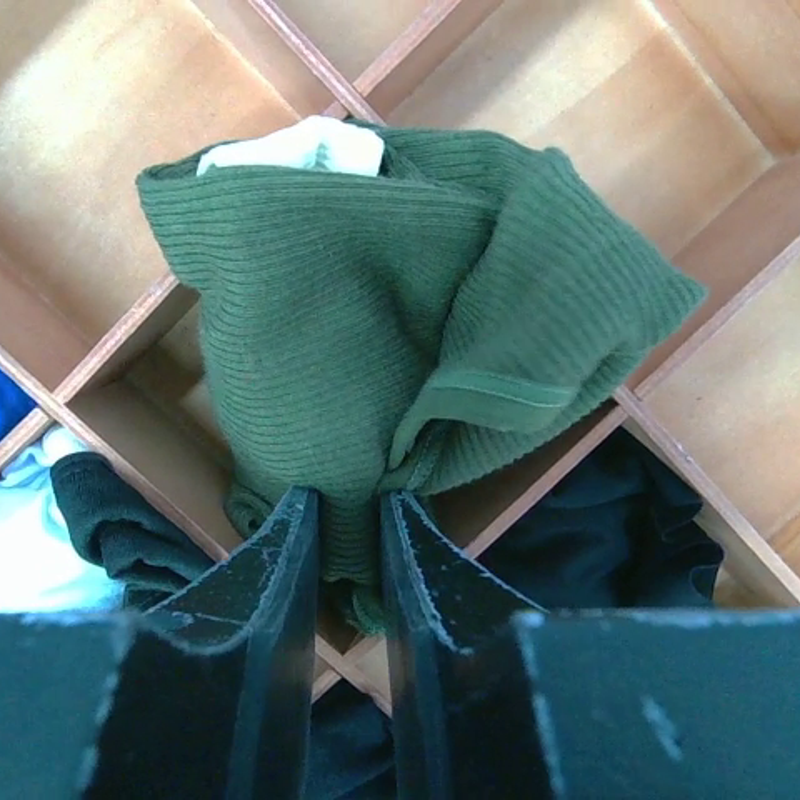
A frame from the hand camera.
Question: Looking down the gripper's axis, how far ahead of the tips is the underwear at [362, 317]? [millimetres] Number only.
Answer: 7

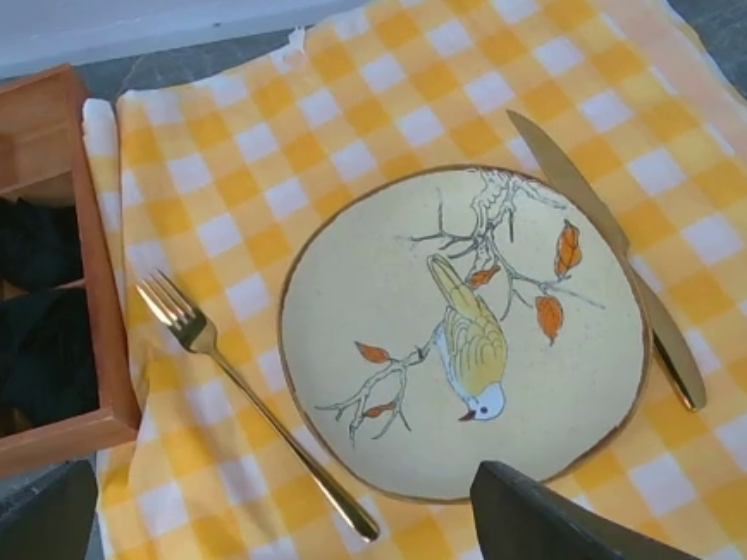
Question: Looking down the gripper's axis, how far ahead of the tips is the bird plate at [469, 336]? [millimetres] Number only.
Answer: 187

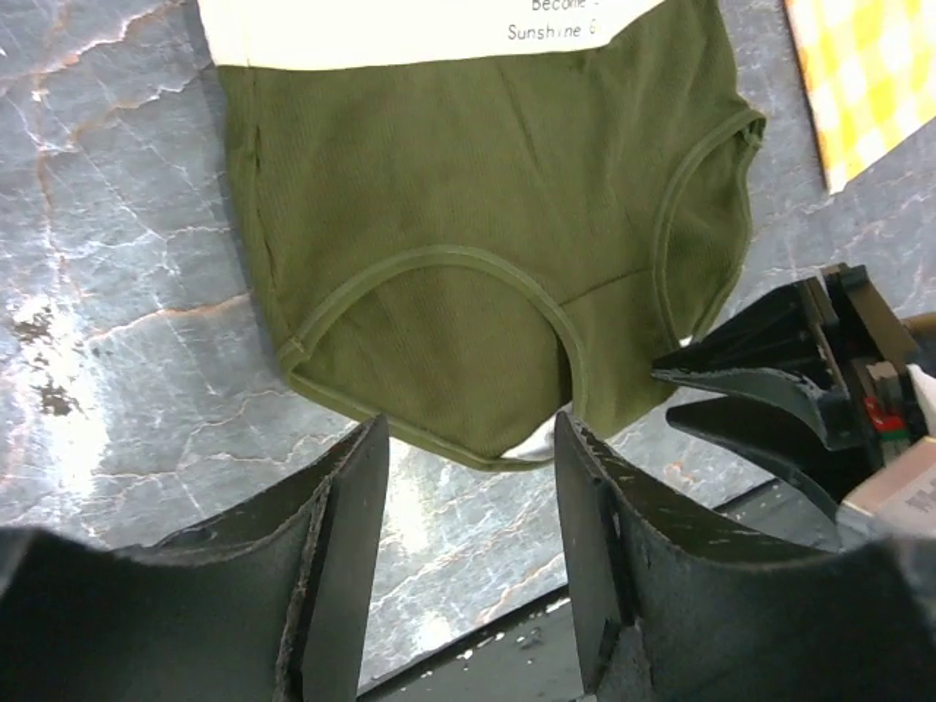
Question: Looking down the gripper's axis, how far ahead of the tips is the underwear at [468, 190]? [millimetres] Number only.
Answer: 141

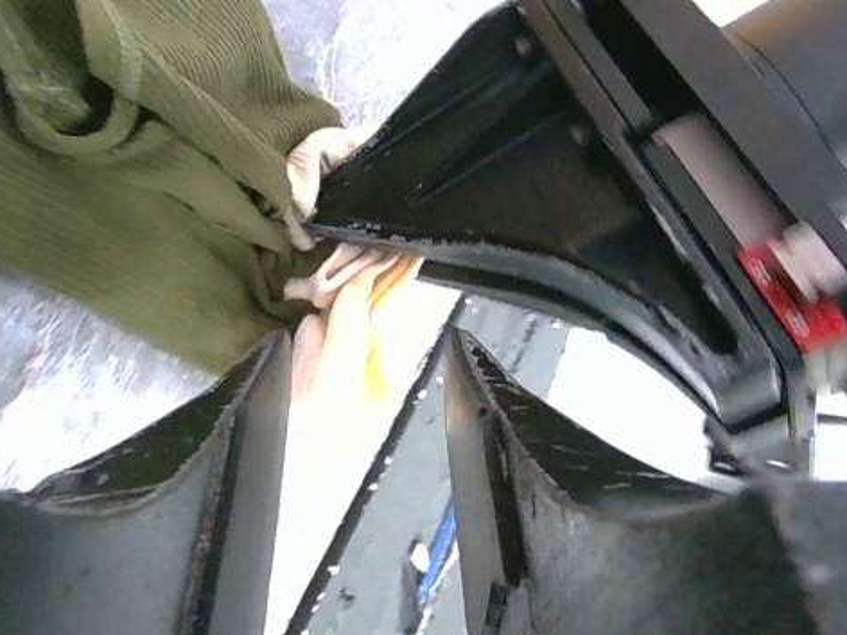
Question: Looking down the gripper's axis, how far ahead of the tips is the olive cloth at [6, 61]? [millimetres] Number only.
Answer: 32

